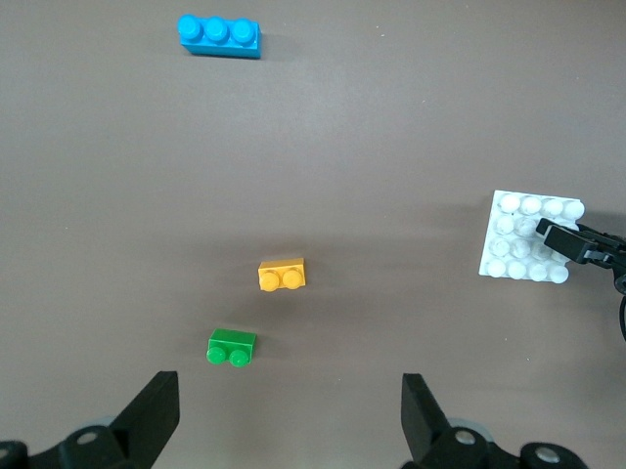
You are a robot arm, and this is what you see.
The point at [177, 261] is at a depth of 0.55 m.
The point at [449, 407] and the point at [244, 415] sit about 0.33 m from each other.
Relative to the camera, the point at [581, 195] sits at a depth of 0.55 m.
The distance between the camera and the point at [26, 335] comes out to 0.56 m.
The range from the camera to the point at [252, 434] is 0.61 m.
